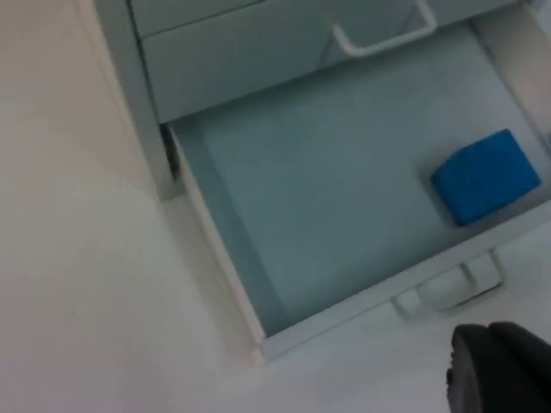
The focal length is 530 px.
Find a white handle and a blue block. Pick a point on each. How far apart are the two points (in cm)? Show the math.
White handle: at (356, 52), depth ≈ 34.6 cm
Blue block: at (488, 174), depth ≈ 40.1 cm
Offset in the image plane ≈ 13.1 cm
Depth offset = 40.1 - 34.6 = 5.5 cm
Straight-line distance = sqrt(offset in the image plane^2 + depth offset^2) = sqrt(13.1^2 + 5.5^2) = 14.2 cm
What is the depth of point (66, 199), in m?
0.440
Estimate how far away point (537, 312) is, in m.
0.408
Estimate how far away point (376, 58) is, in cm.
51.1
